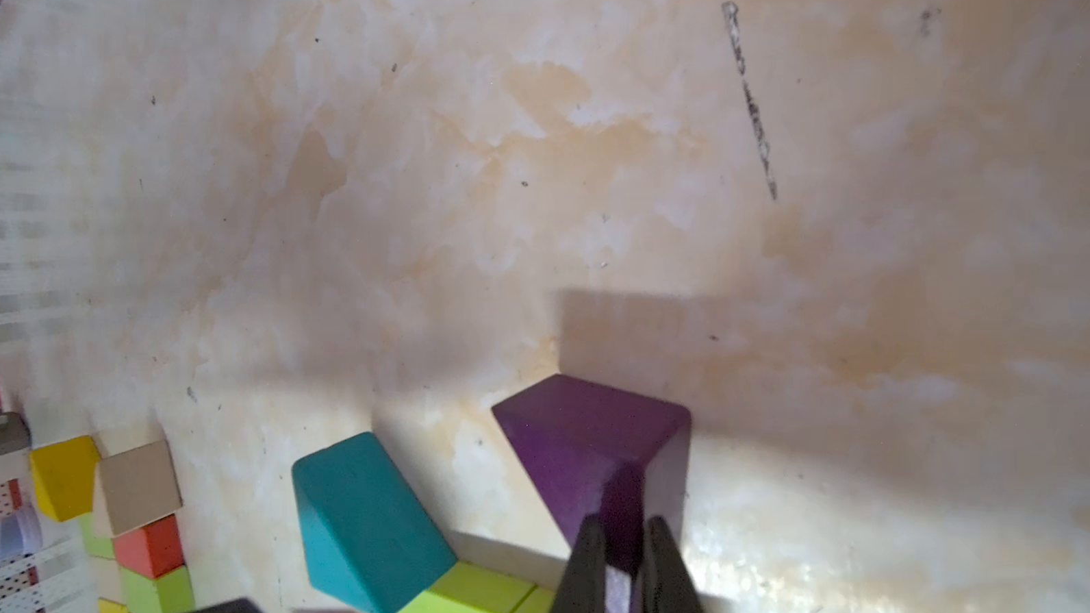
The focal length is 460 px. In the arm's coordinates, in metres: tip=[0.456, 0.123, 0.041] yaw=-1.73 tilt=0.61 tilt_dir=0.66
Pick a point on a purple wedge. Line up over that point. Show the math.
Purple wedge: at (583, 443)
Where the gripper would land: (614, 548)
Error right in the image ~ -0.007 m
Error up in the image ~ 0.019 m
Image right, in the arm's axes = (cos(yaw), sin(yaw)) = (cos(-1.73), sin(-1.73)) = (-0.159, -0.987)
Image up, in the arm's axes = (-sin(yaw), cos(yaw)) = (0.987, -0.159)
Move = error right * image right + error up * image up = -0.007 * (-0.159, -0.987) + 0.019 * (0.987, -0.159) = (0.020, 0.004) m
Target = tip + move = (0.456, 0.123) + (0.020, 0.004) = (0.476, 0.127) m
Length of the move = sqrt(0.020**2 + 0.004**2) = 0.02040 m
Lined up already (within 0.02 m)? 0.02040 >= 0.02, so no
